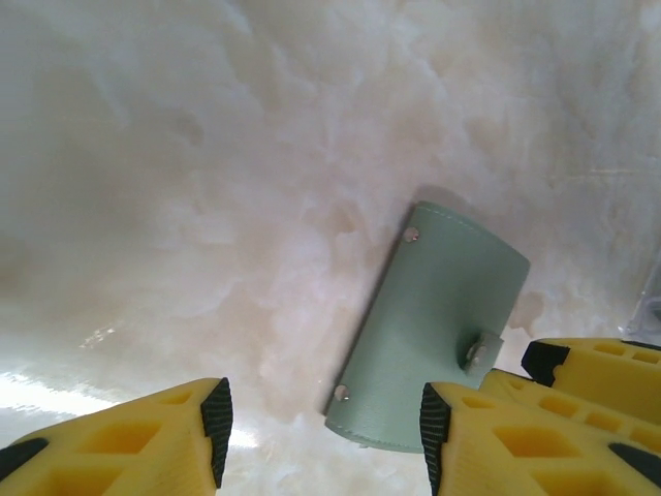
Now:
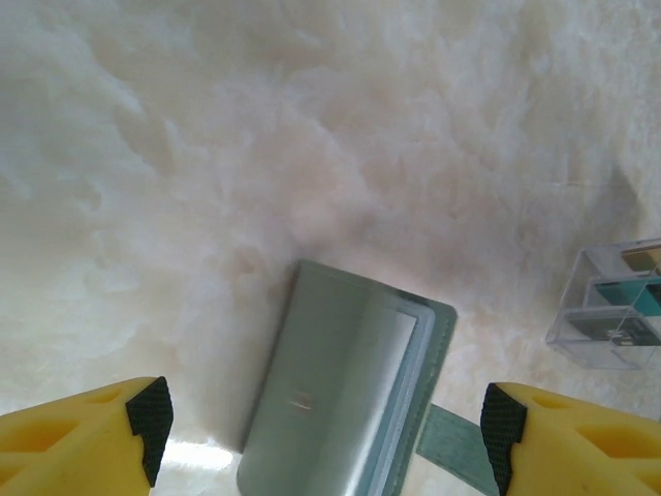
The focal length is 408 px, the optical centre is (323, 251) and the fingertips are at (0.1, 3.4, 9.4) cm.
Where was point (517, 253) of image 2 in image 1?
[609, 232]
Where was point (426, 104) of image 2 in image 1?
[534, 55]
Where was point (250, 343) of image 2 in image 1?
[344, 312]
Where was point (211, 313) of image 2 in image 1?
[307, 276]
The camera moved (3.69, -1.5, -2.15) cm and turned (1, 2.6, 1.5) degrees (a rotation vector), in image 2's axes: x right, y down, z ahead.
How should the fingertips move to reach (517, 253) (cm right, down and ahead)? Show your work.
Same point in image 1: (609, 232)
Lens distortion: small
Without the rotation = (609, 232) rotated by (-1, -2.6, -1.5) degrees = (582, 233)
Parallax in x = 582 - 517 = 65 px
Pixels from centre = 582 - 323 = 259 px
Depth = (focal length * move right - pixels from centre * move ahead) / parallax = (408 * 3.69 - 259 * (-2.15)) / 65 = (1505.52 - (-556.85)) / 65 = 2062.37 / 65 = 31.7 cm
Right of the camera ~ 15.3 cm
Down from the camera ~ 0.2 cm
From the fingertips = (right, down, depth) - fingertips = (15.3, 0.2, 31.7) - (0.1, 3.4, 9.4) = (15.2, -3.2, 22.3) cm
Would the fingertips close on that exact spot? no
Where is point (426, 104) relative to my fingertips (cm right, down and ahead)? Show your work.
Same point in image 1: (534, 55)
Lens distortion: small
Without the rotation = (534, 55) rotated by (-1, -2.6, -1.5) degrees = (505, 63)
Parallax in x = 505 - 426 = 79 px
Pixels from centre = 505 - 323 = 182 px
Depth = (focal length * move right - pixels from centre * move ahead) / parallax = (408 * 3.69 - 182 * (-2.15)) / 79 = (1505.52 - (-391.3)) / 79 = 1896.82 / 79 = 24.0 cm
Right of the camera = (x - centre x) * depth / focal length = (426 - 323) * 24.0 / 408 = 6.1 cm
Down from the camera = (y - centre y) * depth / focal length = (104 - 251) * 24.0 / 408 = -8.6 cm
From the fingertips = (right, down, depth) - fingertips = (6.1, -8.6, 24.0) - (0.1, 3.4, 9.4) = (6.0, -12.0, 14.6) cm
Would the fingertips close on that exact spot? no
